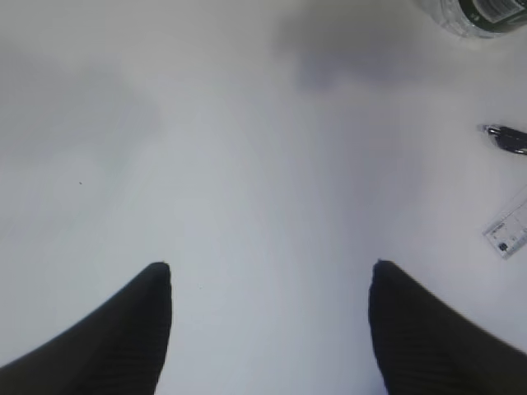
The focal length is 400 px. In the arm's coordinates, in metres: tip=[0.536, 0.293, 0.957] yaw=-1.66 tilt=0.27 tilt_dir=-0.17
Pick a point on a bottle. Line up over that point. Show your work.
Bottle: pixel (471, 18)
Where the gripper would land: (262, 201)
Gap right in the image ≈ 0.133 m
Gap up in the image ≈ 0.125 m
Image right, in the arm's axes = (cos(yaw), sin(yaw)) = (cos(-1.66), sin(-1.66)) = (-0.089, -0.996)
Image up, in the arm's axes = (-sin(yaw), cos(yaw)) = (0.996, -0.089)
Move = gap right · image right + gap up · image up = 0.133 · (-0.089, -0.996) + 0.125 · (0.996, -0.089) = (0.113, -0.144) m
New position = tip + move = (0.536, 0.293) + (0.113, -0.144) = (0.649, 0.149) m
Length of the move = √(0.113² + (-0.144)²) = 0.183 m
Lined up already (within 0.02 m)? 0.183 ≥ 0.02, so no
